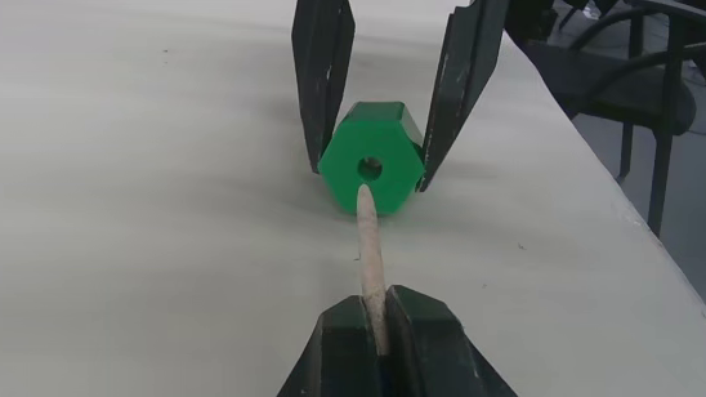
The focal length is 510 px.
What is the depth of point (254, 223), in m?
0.139
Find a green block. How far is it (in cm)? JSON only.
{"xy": [374, 150], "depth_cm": 13.6}
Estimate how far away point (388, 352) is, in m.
0.082
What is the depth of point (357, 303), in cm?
8.5
